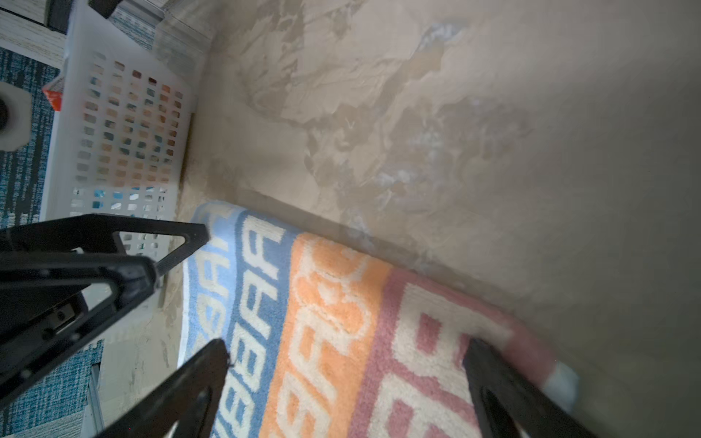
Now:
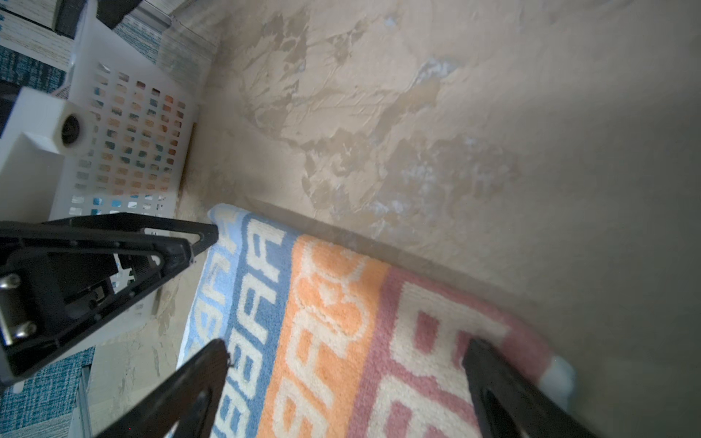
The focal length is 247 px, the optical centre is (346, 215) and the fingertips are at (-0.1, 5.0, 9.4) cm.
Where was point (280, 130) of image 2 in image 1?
[280, 111]
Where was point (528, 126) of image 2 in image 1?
[538, 80]
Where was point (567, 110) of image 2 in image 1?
[578, 59]
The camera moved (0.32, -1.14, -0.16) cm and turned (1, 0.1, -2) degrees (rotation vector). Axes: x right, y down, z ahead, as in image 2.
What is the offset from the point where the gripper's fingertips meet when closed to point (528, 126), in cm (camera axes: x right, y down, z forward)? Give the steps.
Match in image 1: (538, 80)
Lens distortion: small, but non-square pixels can throw off triangulation
Estimated depth ≈ 9.8 cm
Right of the camera ≈ 7.3 cm
Down from the camera ≈ -3.3 cm
Offset = (right, down, depth) - fingertips = (7.3, -3.3, 9.8) - (-0.1, 5.0, 9.4) = (7.4, -8.3, 0.4) cm
Would the fingertips close on that exact spot? no
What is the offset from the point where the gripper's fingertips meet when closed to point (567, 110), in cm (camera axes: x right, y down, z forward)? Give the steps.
Match in image 1: (578, 59)
Lens distortion: small, but non-square pixels can throw off triangulation
Estimated depth ≈ 9.2 cm
Right of the camera ≈ 8.2 cm
Down from the camera ≈ -3.7 cm
Offset = (right, down, depth) - fingertips = (8.2, -3.7, 9.2) - (-0.1, 5.0, 9.4) = (8.3, -8.7, -0.2) cm
Would the fingertips close on that exact spot? no
